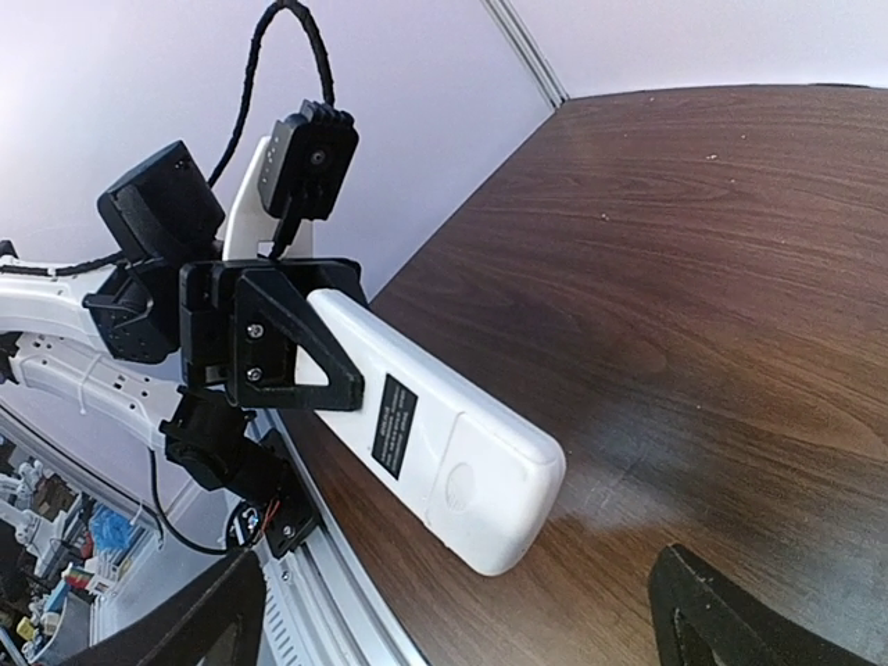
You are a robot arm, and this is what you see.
- required lateral move for the dark label: left
- end effector to the dark label axial: 2.9 inches
